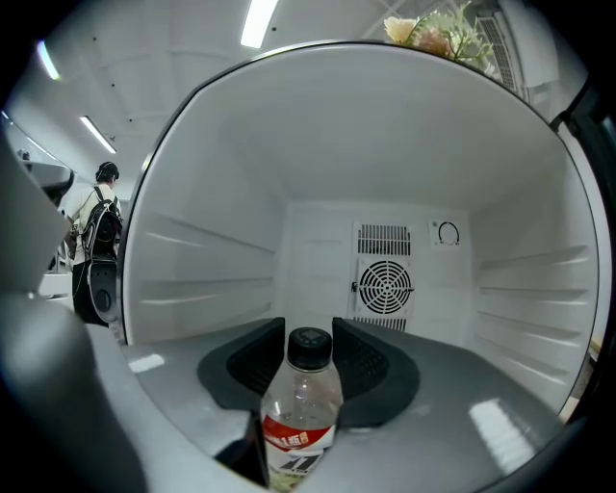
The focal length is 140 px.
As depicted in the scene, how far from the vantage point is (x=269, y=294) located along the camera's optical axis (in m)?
0.208

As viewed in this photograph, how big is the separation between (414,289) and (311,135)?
9.93 inches

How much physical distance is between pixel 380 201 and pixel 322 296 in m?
0.183

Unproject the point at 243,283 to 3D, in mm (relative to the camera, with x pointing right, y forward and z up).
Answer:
(-73, 153, -43)

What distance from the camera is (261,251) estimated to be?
0.184m

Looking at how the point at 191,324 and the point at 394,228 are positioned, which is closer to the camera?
the point at 191,324

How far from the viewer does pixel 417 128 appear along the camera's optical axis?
0.094m

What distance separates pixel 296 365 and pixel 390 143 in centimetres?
21.0

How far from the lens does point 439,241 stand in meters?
0.198

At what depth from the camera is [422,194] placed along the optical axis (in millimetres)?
185

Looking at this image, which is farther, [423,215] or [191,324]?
[423,215]

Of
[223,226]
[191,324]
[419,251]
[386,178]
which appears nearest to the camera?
[191,324]

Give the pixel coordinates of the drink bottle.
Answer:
(300, 405)

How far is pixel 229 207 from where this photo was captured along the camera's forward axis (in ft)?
0.402

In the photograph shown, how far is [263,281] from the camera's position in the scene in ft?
0.627

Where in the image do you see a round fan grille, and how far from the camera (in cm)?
(385, 285), 20.5 cm

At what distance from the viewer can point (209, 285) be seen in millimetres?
106

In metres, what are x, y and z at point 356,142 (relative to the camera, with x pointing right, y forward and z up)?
(0.048, 0.124, 0.103)

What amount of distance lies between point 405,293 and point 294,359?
7.78 inches
